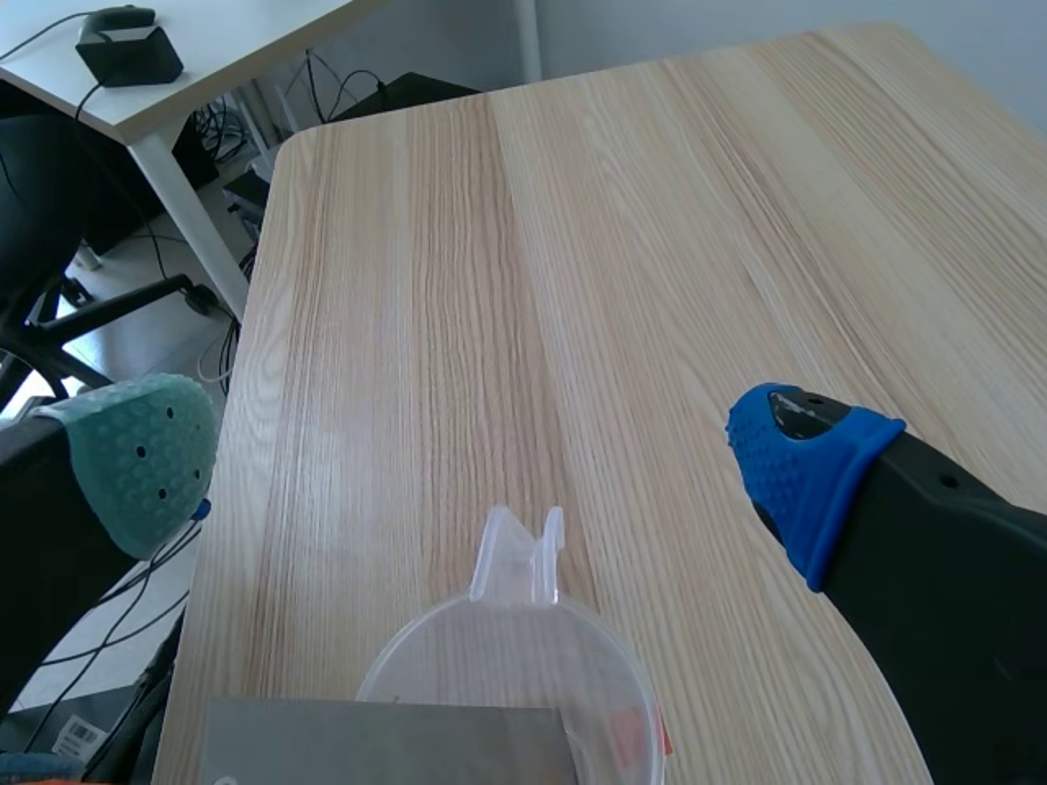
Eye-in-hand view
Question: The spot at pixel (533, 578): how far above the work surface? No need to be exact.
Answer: 8 cm.

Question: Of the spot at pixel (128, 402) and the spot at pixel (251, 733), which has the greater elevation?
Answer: The spot at pixel (128, 402).

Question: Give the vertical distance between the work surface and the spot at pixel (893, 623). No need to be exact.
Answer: 20 cm.

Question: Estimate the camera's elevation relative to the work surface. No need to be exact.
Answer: 29 cm.

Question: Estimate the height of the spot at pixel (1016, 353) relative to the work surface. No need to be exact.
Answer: 0 cm.

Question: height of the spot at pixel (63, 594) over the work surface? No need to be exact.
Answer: 22 cm.

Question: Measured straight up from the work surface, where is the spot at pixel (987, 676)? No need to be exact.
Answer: 21 cm.

